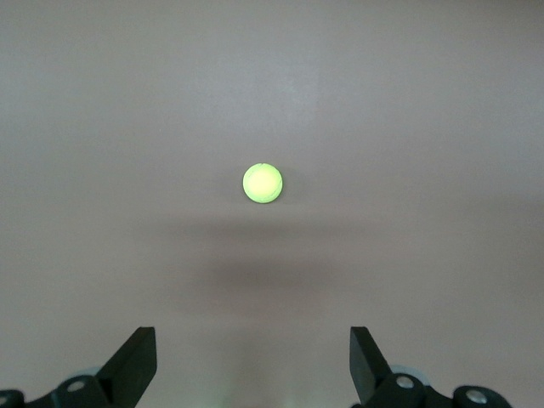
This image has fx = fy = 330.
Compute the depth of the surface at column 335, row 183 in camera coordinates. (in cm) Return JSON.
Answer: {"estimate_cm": 58.1}
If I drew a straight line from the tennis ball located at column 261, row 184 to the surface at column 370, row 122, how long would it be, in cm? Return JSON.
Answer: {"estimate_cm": 21.5}
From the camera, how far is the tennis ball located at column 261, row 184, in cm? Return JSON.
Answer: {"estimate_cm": 53.4}
